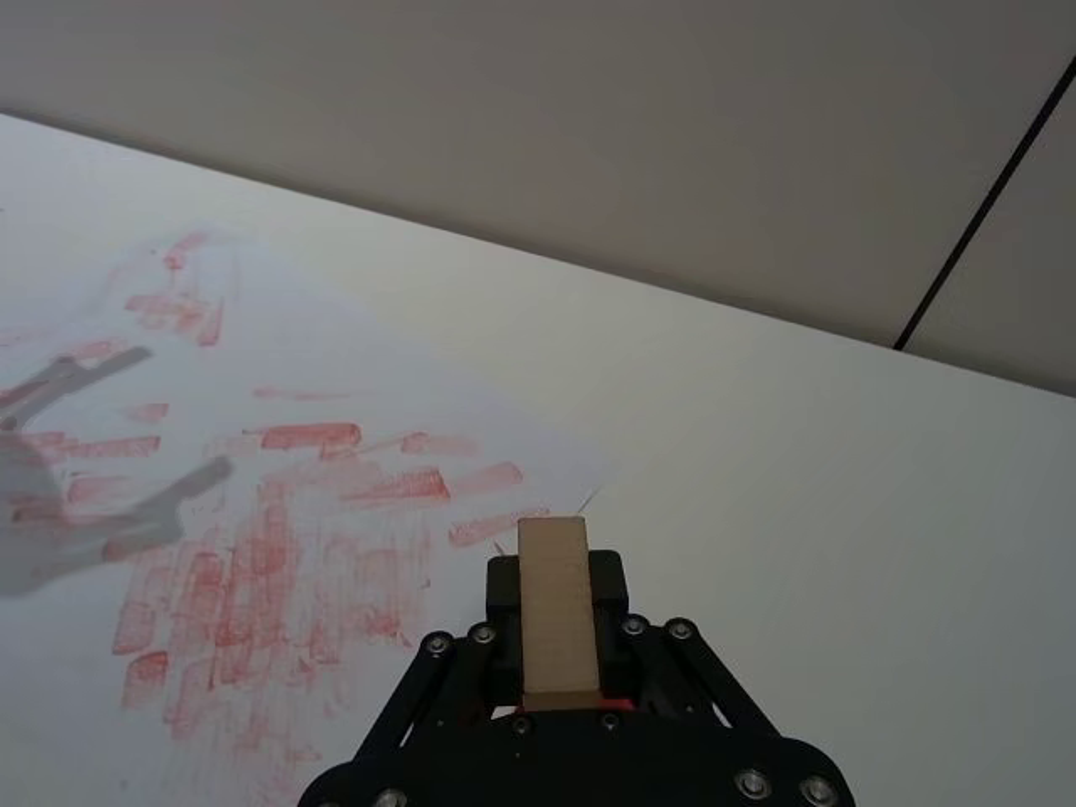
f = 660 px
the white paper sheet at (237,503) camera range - 26.6 centimetres
